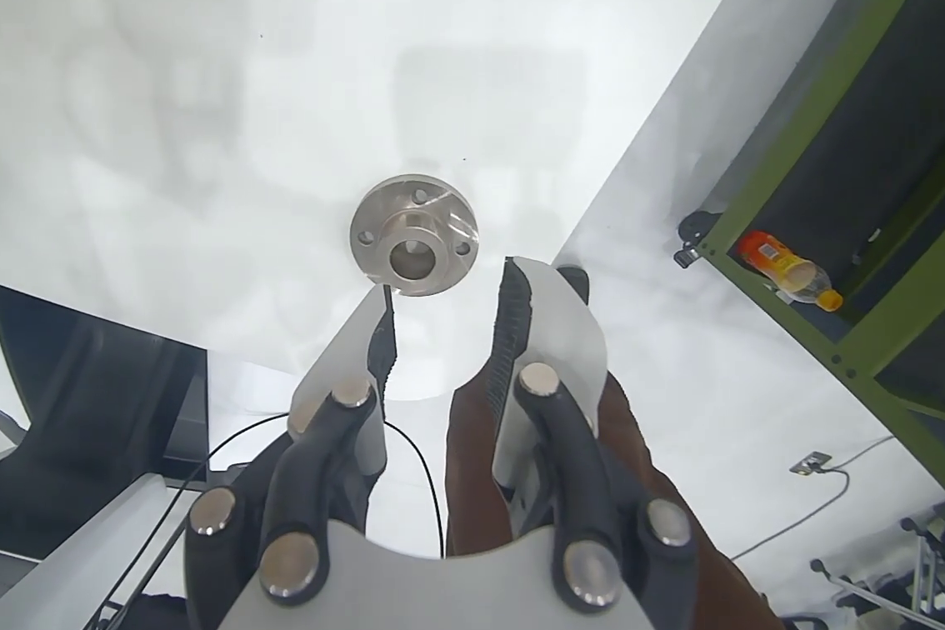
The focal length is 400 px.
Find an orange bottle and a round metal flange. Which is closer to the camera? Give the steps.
Orange bottle: at (796, 277), depth ≈ 64.8 cm
Round metal flange: at (415, 240), depth ≈ 16.1 cm
Depths: 16.1 < 64.8
Closer: round metal flange
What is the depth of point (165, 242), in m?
0.19
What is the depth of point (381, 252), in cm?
16.5
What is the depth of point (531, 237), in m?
0.18
